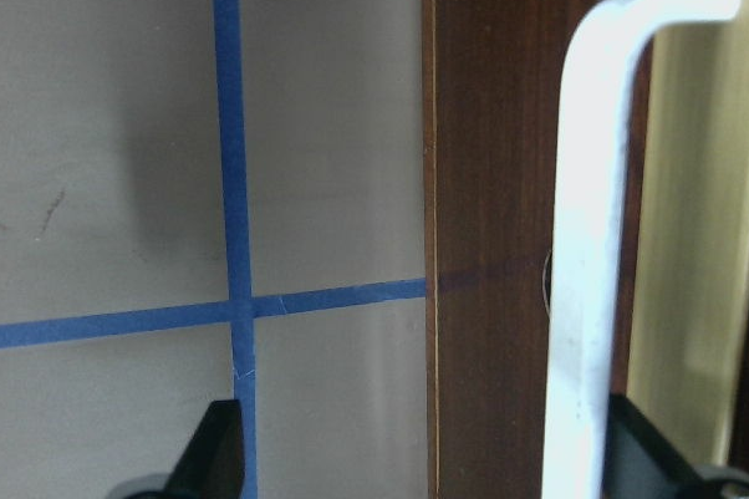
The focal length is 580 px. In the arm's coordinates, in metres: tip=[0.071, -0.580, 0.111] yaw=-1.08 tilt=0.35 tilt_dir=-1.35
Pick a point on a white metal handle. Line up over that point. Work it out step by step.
White metal handle: at (612, 32)
Where the gripper would land: (313, 281)
Gap right in the picture ~ 0.021 m
Gap up in the picture ~ 0.097 m
Picture right, in the arm's axes = (cos(yaw), sin(yaw)) = (cos(-1.08), sin(-1.08)) = (0.471, -0.882)
Picture up, in the arm's axes = (-sin(yaw), cos(yaw)) = (0.882, 0.471)
Move = gap right * picture right + gap up * picture up = 0.021 * (0.471, -0.882) + 0.097 * (0.882, 0.471) = (0.095, 0.027) m
Target = tip + move = (0.071, -0.580) + (0.095, 0.027) = (0.166, -0.553) m
Length of the move = sqrt(0.095**2 + 0.027**2) = 0.099 m
Lined up before moving (within 0.02 m)? 0.099 >= 0.02, so no
